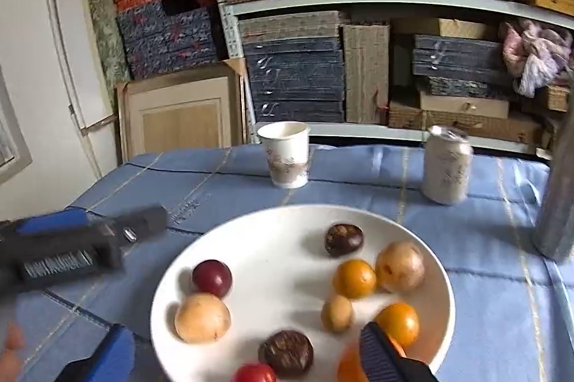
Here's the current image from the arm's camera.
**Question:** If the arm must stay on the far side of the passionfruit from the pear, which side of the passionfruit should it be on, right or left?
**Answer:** right

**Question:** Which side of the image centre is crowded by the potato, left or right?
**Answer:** right

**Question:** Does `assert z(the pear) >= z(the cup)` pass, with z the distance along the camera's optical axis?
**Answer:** no

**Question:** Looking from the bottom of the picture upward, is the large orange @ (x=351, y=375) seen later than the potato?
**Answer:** no

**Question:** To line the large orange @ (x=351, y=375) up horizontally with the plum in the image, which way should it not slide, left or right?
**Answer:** right

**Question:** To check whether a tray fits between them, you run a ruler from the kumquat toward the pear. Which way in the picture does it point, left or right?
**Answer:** left

